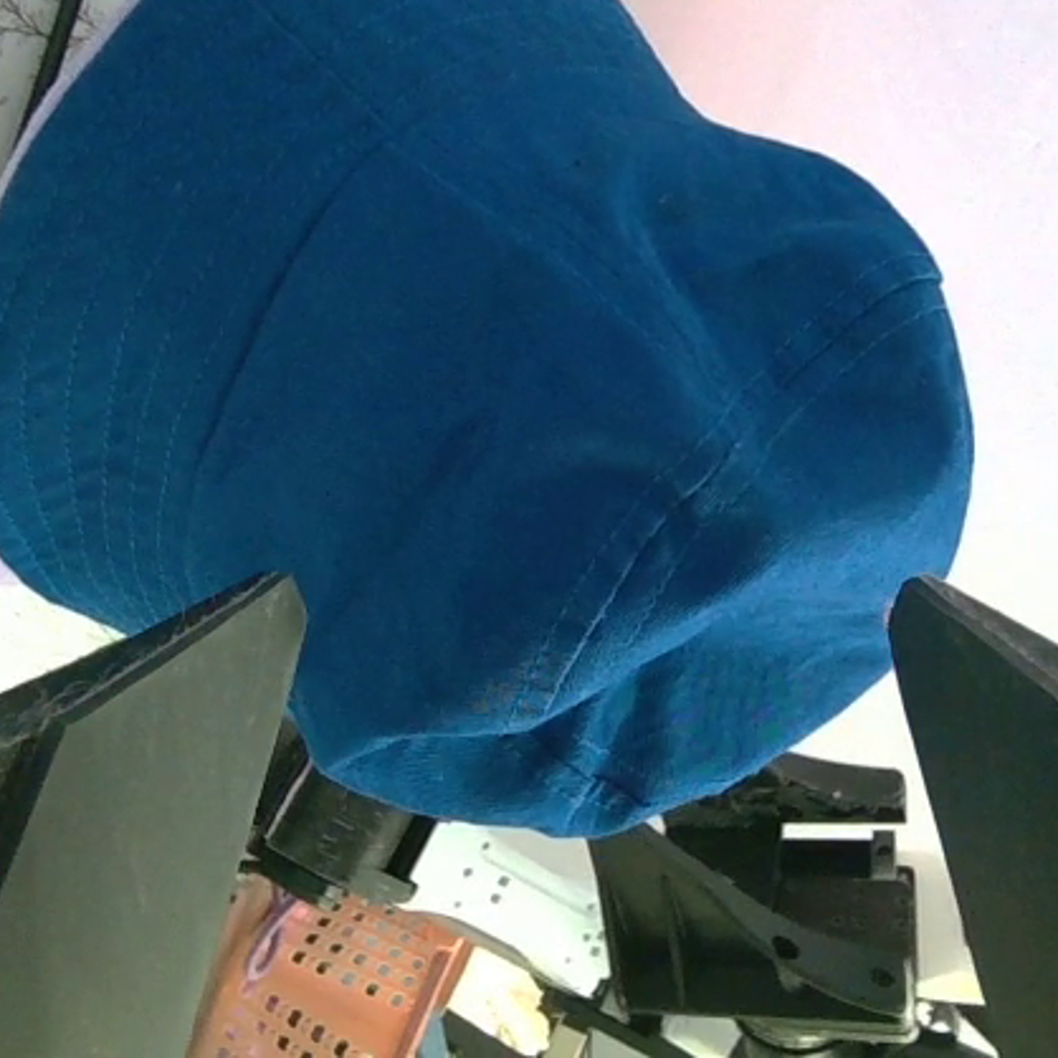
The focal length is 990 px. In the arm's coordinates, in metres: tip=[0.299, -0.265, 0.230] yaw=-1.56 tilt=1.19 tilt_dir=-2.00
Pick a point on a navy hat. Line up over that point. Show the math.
Navy hat: pixel (383, 292)
Spot straight below the gripper: (540, 562)
Offset right in the picture ≈ 0.029 m, ignoring height (the point only appears left of the landing spot because of the viewpoint)
Offset up in the picture ≈ 0.005 m
Picture right, in the arm's axes = (cos(yaw), sin(yaw)) = (cos(-1.56), sin(-1.56)) = (0.011, -1.000)
Picture up, in the arm's axes = (-sin(yaw), cos(yaw)) = (1.000, 0.011)
Move = offset right * picture right + offset up * picture up = 0.029 * (0.011, -1.000) + 0.005 * (1.000, 0.011) = (0.005, -0.029) m
Target = tip + move = (0.299, -0.265) + (0.005, -0.029) = (0.304, -0.294) m
Length of the move = sqrt(0.005^2 + (-0.029)^2) = 0.029 m
Lined up before the move (within 0.02 m)? 0.029 >= 0.02, so no
